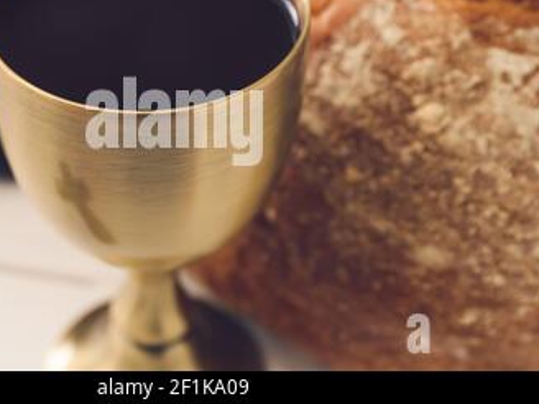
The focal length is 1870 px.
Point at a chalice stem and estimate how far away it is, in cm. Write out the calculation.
Location: (150, 309)
Opposite edges: (142, 271), (160, 347)
Apparent span = √((160 - 142)² + (347 - 271)²) = 78 px
Physical span ≈ 2.0 cm
Distance = focal length · physical span / apparent span = 1870 · 2.0 / 78 = 47.9 cm
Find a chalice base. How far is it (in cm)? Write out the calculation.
Location: (178, 355)
Opposite edges: (51, 348), (257, 345)
Apparent span = √((257 - 51)² + (348 - 345)²) = 206 px
Physical span ≈ 5.5 cm
Distance = focal length · physical span / apparent span = 1870 · 5.5 / 206 = 49.9 cm
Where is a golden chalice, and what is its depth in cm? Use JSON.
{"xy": [147, 181], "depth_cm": 42.0}
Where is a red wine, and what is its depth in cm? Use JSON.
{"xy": [143, 22], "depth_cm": 44.1}
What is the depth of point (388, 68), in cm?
44.9
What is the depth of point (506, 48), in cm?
44.1
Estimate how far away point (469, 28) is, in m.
0.44
